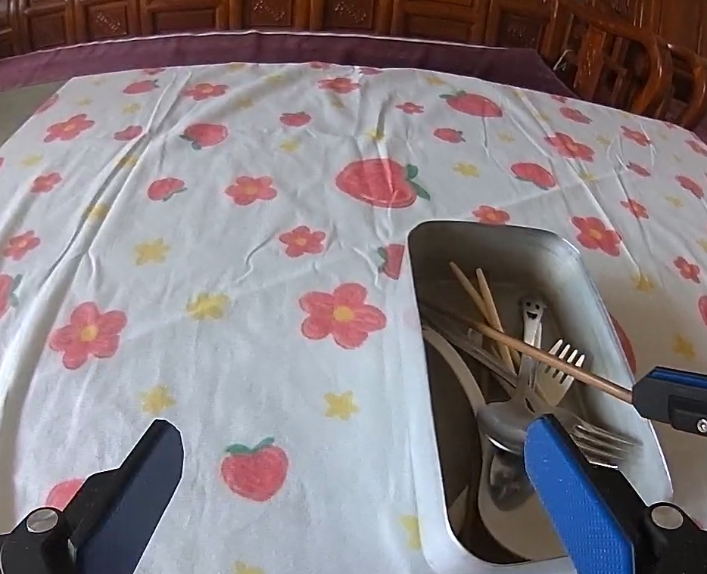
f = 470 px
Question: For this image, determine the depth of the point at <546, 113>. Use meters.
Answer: 0.581 m

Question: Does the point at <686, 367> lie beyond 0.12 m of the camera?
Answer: yep

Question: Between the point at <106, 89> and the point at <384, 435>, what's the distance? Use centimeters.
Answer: 58.9 cm

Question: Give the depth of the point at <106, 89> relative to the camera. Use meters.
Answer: 0.543 m

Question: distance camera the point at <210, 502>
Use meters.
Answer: 0.210 m

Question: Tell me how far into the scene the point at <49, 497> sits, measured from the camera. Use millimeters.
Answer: 195 mm

